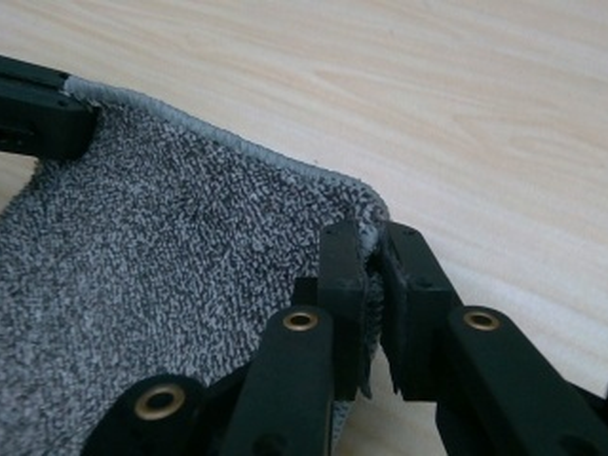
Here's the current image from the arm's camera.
As seen in the photo, which lies farther from the camera: pixel (x=71, y=293) or pixel (x=358, y=257)?
a: pixel (x=71, y=293) b: pixel (x=358, y=257)
a
What depth does the camera see pixel (x=261, y=132) at?
a: 9.2 cm b: 40.7 cm c: 19.4 cm
c
I need to know which of pixel (x=282, y=284) and pixel (x=550, y=90) is farther from the camera.
a: pixel (x=282, y=284) b: pixel (x=550, y=90)
b
Find the distance between pixel (x=464, y=265) and the camera.
a: 27.8 cm b: 14.7 cm
b
Find the depth of pixel (x=299, y=335).
a: 14.0 cm b: 6.5 cm c: 3.0 cm d: 1.4 cm
b
